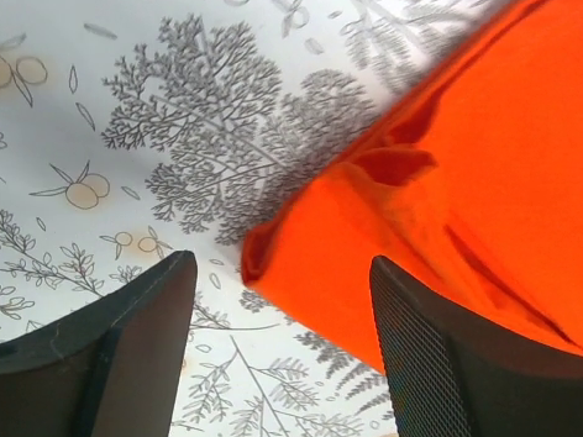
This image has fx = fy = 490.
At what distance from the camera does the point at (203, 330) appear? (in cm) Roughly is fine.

21 centimeters.

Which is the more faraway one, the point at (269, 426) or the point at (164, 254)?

The point at (269, 426).

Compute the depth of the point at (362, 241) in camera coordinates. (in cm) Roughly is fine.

19 centimeters.

